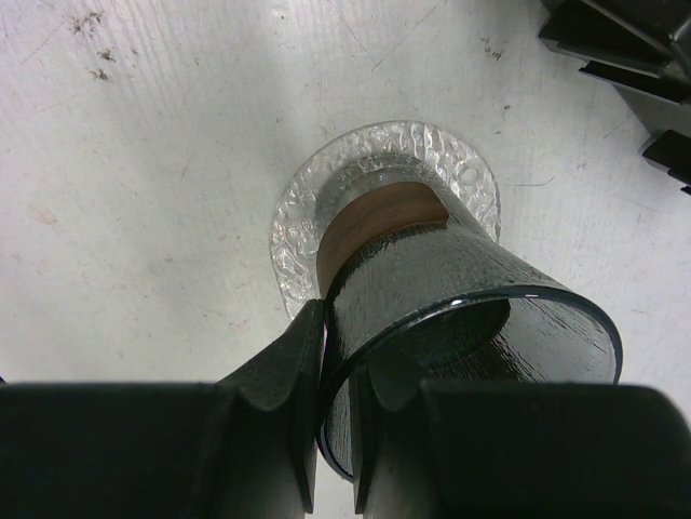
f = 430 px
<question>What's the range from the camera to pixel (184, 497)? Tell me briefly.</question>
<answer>The camera's distance to pixel (184, 497) comes out to 1.1 in.</answer>
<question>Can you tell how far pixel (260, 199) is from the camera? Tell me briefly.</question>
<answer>Pixel (260, 199) has a depth from the camera of 7.5 in.</answer>
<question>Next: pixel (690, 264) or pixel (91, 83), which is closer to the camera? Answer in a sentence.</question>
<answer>Pixel (690, 264) and pixel (91, 83) differ in depth, and the closer of them is pixel (91, 83).</answer>
